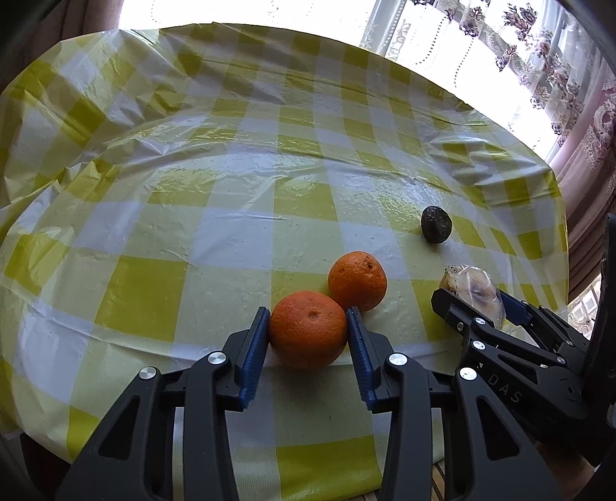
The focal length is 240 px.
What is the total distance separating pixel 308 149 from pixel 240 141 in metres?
0.089

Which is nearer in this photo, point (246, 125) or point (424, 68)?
point (246, 125)

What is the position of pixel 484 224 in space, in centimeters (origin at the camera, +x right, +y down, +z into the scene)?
(28.6, -5.2, 30.9)

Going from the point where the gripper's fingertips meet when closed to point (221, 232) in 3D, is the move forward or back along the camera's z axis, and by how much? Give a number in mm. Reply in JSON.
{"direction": "forward", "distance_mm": 38}

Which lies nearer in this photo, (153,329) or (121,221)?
(153,329)

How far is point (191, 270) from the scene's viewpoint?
14.3 centimetres

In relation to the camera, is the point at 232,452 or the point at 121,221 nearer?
the point at 232,452

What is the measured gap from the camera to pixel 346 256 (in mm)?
147

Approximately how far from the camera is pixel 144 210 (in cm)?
16.0

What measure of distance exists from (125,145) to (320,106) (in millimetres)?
330

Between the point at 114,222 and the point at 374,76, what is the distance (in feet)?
1.791

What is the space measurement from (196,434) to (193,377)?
0.024 m

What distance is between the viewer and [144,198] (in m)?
0.168

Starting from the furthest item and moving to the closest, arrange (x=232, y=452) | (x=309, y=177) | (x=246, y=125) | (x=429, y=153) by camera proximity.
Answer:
(x=429, y=153)
(x=246, y=125)
(x=309, y=177)
(x=232, y=452)

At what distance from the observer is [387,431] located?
0.108 meters

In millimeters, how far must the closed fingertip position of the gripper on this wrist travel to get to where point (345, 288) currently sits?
28

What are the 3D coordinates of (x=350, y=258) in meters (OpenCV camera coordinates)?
(0.025, 0.001, 0.144)

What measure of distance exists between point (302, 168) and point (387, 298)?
0.543 ft

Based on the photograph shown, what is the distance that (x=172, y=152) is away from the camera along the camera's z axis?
21.5 cm

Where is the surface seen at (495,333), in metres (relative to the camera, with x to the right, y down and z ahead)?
(0.103, 0.043, 0.096)

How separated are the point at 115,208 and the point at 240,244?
12.4 centimetres

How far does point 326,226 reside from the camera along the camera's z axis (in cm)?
20.0

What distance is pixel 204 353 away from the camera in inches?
4.49

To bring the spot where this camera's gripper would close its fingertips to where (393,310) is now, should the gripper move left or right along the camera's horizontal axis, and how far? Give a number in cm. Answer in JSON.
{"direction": "right", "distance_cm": 6.2}

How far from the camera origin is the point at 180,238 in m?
0.155

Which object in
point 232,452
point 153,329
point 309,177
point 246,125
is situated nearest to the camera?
point 232,452

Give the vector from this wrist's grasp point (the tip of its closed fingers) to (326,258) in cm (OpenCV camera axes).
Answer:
(1.3, -3.3, 4.9)
